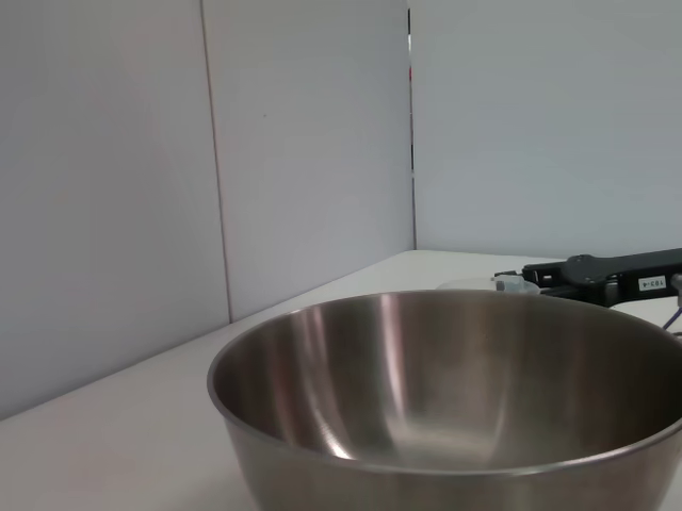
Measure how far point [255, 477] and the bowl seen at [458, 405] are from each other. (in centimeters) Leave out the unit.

17.1

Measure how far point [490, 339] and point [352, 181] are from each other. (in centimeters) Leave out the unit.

47.2

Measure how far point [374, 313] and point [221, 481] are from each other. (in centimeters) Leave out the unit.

13.3

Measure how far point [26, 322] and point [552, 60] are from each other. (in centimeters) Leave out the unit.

67.0

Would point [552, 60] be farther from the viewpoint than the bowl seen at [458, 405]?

Yes

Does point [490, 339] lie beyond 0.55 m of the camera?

No

